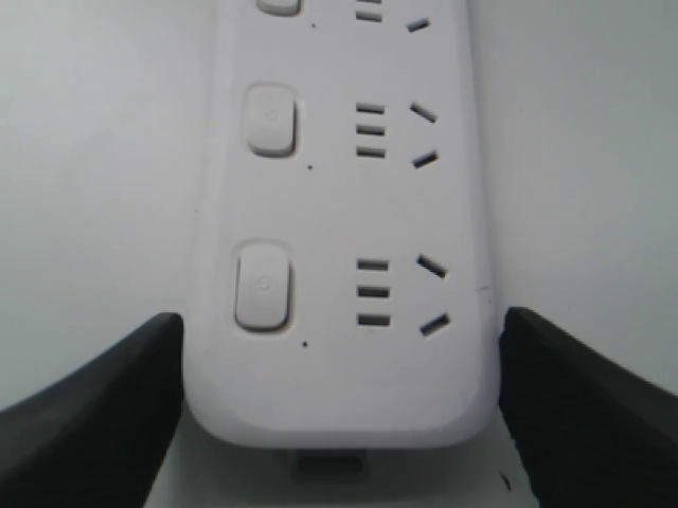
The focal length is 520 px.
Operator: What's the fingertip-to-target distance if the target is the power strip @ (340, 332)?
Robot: Approx. 0.01 m.
